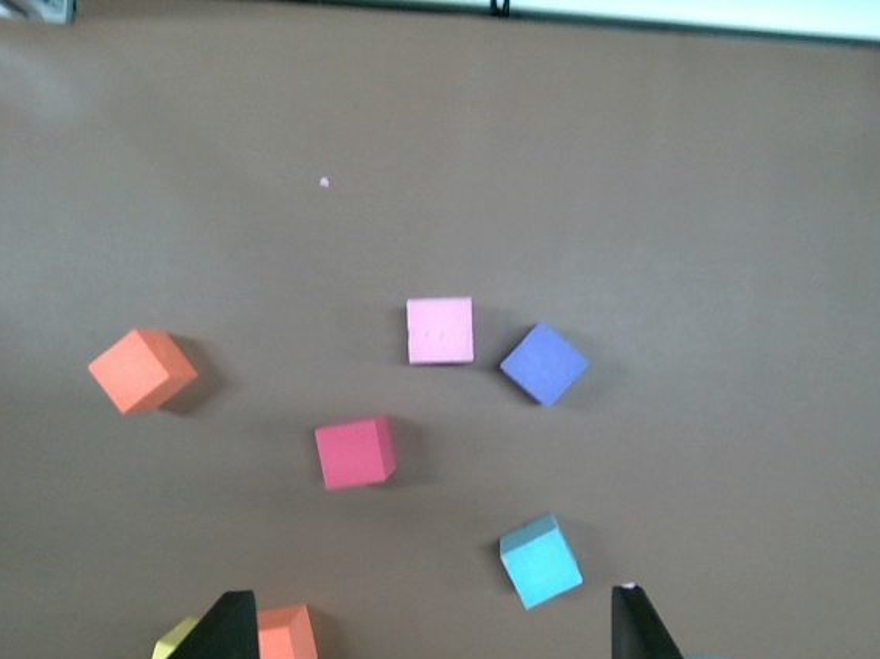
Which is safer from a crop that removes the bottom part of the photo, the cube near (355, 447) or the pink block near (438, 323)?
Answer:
the pink block
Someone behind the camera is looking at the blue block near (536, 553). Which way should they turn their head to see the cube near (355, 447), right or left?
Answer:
left
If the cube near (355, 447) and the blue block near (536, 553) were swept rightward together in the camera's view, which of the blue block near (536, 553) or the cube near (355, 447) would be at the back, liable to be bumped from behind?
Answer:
the cube
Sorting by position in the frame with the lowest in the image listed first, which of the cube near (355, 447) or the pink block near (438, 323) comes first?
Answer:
the cube
